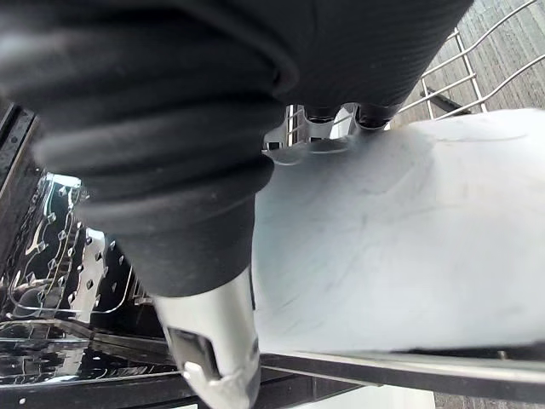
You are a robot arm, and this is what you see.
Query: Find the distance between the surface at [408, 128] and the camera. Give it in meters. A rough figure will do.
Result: 0.13 m.
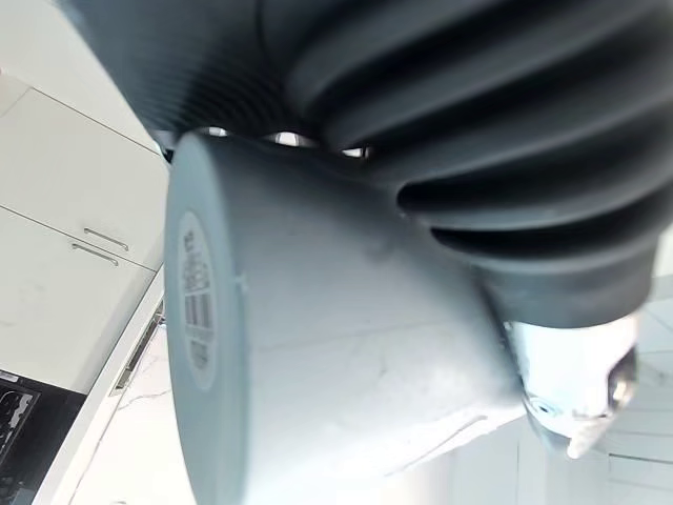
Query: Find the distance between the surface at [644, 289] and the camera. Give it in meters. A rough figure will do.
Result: 0.06 m.
